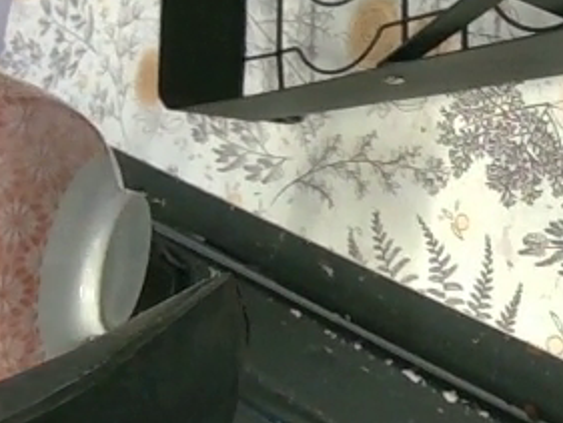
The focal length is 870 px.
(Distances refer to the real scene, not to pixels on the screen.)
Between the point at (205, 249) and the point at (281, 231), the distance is 7cm.
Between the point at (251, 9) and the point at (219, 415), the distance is 40cm.
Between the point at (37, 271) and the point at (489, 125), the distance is 20cm.
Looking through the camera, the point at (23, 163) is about 28cm away.
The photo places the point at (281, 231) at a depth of 49cm.
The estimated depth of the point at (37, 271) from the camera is 28cm.
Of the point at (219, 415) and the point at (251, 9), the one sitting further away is the point at (251, 9).
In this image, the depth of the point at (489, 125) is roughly 38cm.
